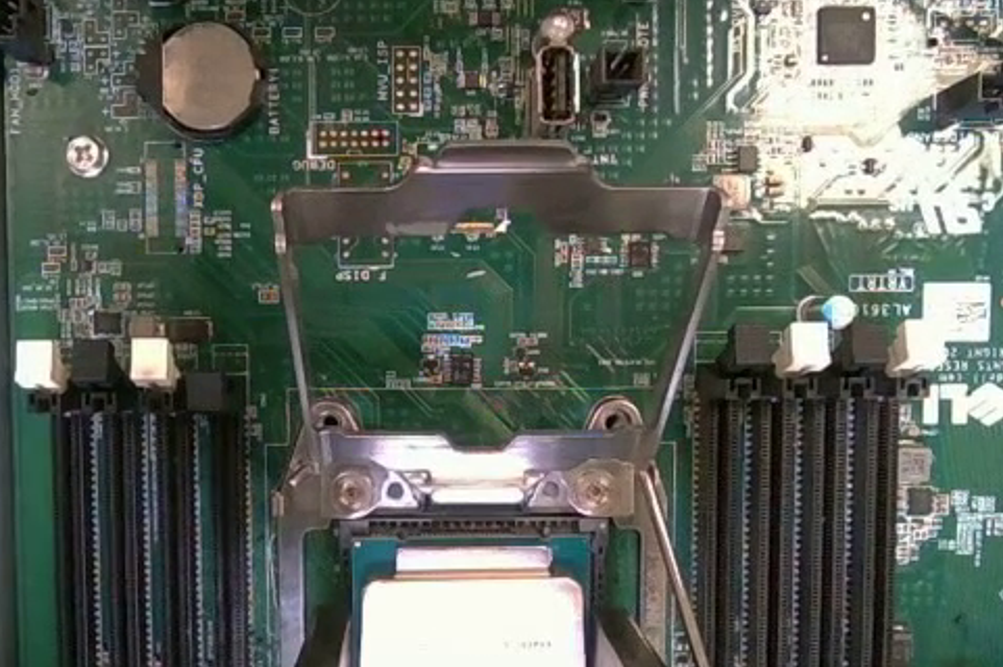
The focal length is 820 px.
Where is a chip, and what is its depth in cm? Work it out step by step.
Position in the image: (845, 28)
Edge pixels: (846, 7), (846, 65)
Span in the image = 65 - 7 = 58 px
True span ≈ 1.1 cm
Depth = focal length × true span / span in the image = 820 × 1.1 / 58 = 15.6 cm
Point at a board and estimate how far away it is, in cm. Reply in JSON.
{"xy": [876, 205], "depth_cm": 15.6}
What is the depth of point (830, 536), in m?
0.16
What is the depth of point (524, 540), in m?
0.15
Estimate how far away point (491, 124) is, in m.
0.16
